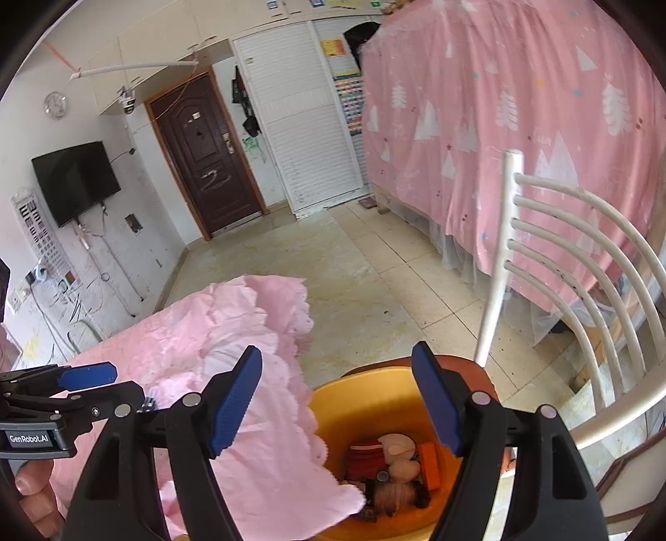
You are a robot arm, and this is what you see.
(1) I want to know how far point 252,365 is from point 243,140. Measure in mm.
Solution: 3019 mm
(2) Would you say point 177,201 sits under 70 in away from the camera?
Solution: no
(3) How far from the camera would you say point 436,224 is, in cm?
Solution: 130.8 cm
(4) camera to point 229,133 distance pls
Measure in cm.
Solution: 236.9 cm
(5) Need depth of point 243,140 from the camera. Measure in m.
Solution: 2.431 m
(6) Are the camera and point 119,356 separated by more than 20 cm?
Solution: yes
